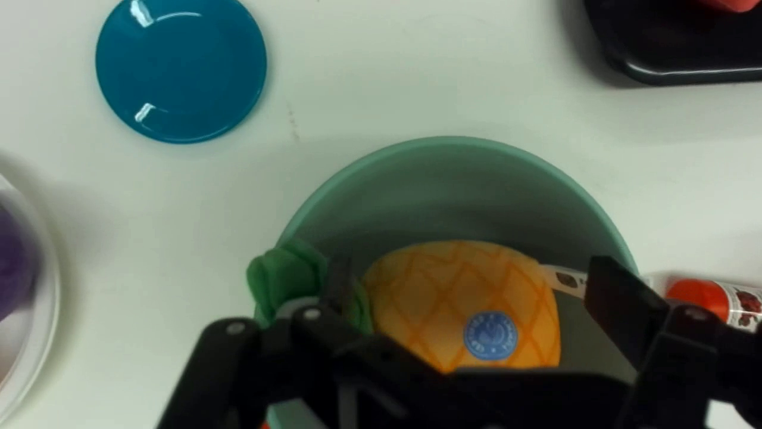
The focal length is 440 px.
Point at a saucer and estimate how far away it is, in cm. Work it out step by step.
Pixel: (181, 72)
Edges: (96, 72), (266, 72)
Size in pixels = 266 − 96 = 170 px
Physical size ≈ 10.0 cm
Distance = focal length × physical size / size in pixels = 440 × 10.0 / 170 = 25.9 cm
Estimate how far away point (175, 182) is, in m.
0.263
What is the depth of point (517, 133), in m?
0.283
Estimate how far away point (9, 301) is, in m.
0.232
